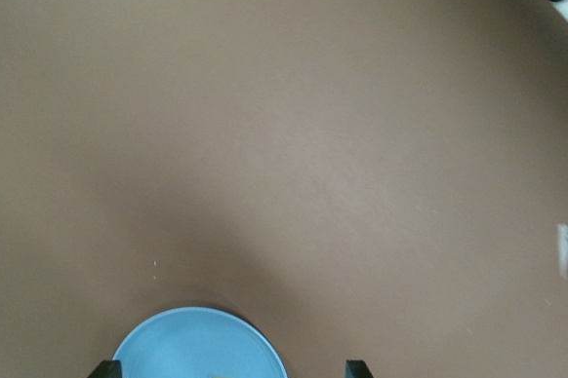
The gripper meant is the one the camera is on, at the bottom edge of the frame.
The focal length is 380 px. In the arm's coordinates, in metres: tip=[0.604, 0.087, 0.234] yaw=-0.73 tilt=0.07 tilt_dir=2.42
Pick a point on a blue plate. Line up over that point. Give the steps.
Blue plate: at (178, 349)
Going straight down, the gripper lands at: (266, 263)
Gap right in the image ≈ -0.097 m
Gap up in the image ≈ -0.094 m
Image right, in the arm's axes = (cos(yaw), sin(yaw)) = (cos(-0.73), sin(-0.73)) = (0.745, -0.667)
Image up, in the arm's axes = (-sin(yaw), cos(yaw)) = (0.667, 0.745)
Move = gap right × image right + gap up × image up = -0.097 × (0.745, -0.667) + (-0.094) × (0.667, 0.745) = (-0.135, -0.005) m
New position = tip + move = (0.604, 0.087) + (-0.135, -0.005) = (0.469, 0.082) m
Length of the move = √((-0.135)² + (-0.005)²) = 0.135 m
Already lined up (within 0.02 m)? 0.135 ≥ 0.02, so no
